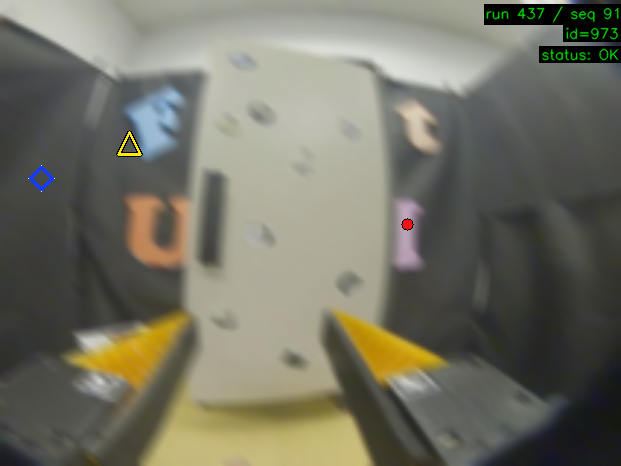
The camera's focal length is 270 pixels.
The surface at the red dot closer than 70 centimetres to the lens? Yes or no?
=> no
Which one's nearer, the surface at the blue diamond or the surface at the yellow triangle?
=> the surface at the blue diamond
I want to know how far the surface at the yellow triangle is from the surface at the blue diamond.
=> approximately 43.0 centimetres
